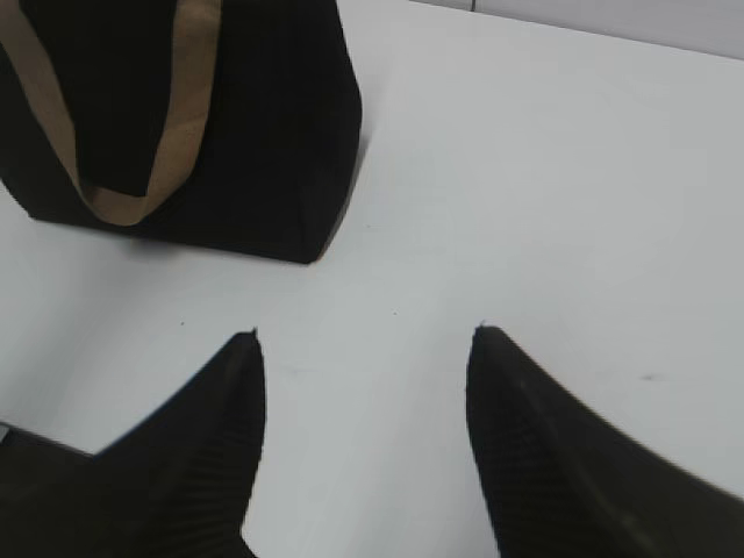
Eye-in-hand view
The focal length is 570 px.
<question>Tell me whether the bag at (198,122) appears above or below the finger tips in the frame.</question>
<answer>above</answer>
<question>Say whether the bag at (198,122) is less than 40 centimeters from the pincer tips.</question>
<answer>yes</answer>
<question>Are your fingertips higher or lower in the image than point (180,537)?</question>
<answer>higher</answer>
